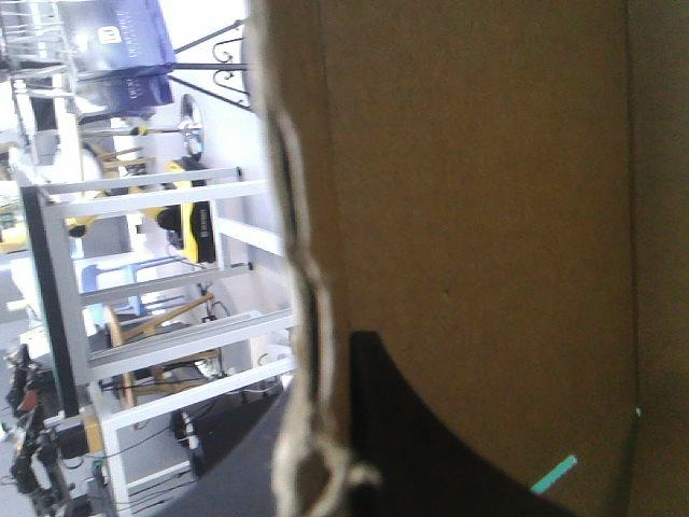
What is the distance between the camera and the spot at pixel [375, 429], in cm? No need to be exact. I'd say 8 centimetres.
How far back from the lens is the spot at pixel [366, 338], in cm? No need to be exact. About 11 centimetres from the camera.
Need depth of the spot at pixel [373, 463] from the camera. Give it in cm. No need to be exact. Depth: 7 centimetres.
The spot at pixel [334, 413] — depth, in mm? Somewhere near 86 millimetres.
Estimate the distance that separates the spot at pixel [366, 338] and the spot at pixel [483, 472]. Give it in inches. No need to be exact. It's about 2 inches.
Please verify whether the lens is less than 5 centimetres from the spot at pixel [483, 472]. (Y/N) N
